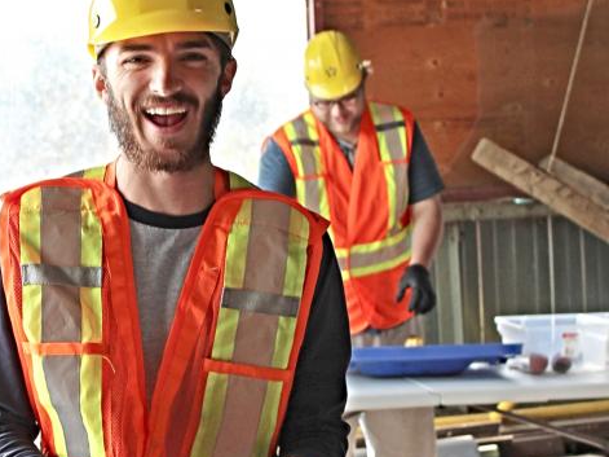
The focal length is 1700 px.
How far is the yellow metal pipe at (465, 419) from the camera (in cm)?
914.8
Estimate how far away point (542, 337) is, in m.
6.504
